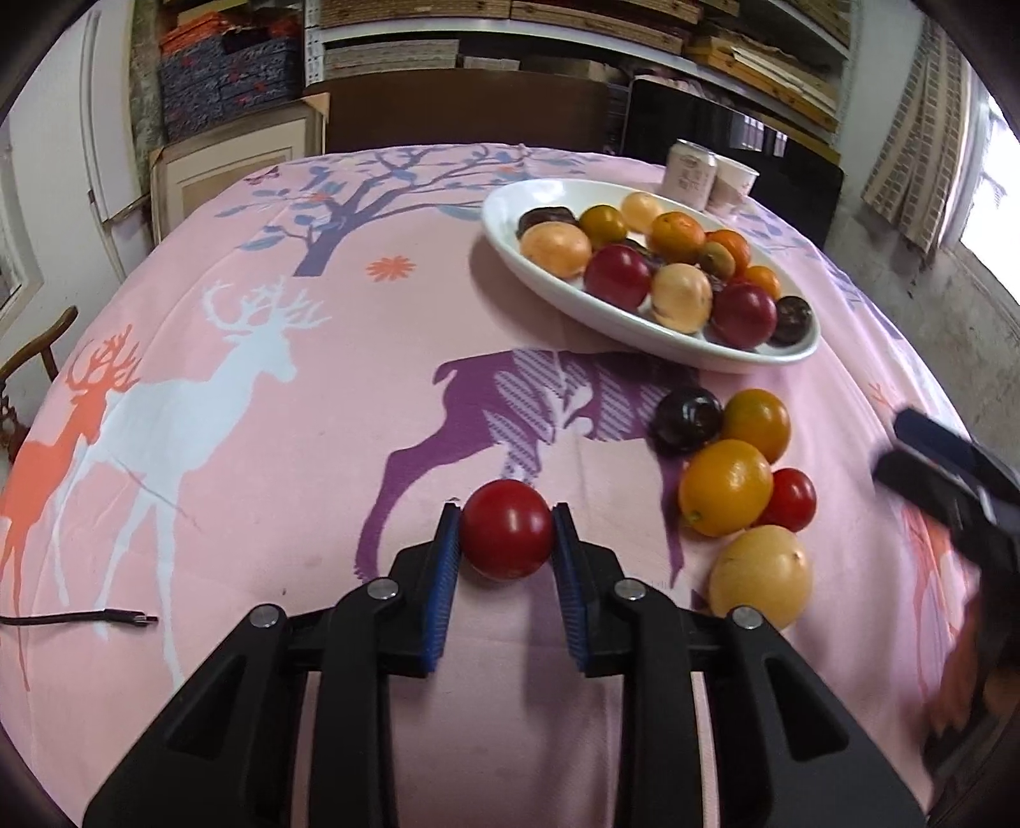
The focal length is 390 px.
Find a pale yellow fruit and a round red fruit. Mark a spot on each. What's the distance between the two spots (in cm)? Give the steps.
Pale yellow fruit: pixel (760, 577), depth ~ 9.8 cm
Round red fruit: pixel (507, 548), depth ~ 10.5 cm
Difference across the image ~ 8.2 cm
Depth difference = 10.5 - 9.8 = 0.7 cm
Distance = sqrt(difference across the image**2 + depth difference**2) = sqrt(8.2**2 + 0.7**2) = 8.2 cm
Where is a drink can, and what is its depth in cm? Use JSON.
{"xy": [689, 172], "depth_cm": 37.5}
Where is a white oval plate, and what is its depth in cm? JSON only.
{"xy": [638, 332], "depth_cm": 16.6}
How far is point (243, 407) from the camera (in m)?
0.156
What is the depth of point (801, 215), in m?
1.003
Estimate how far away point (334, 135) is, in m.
0.818
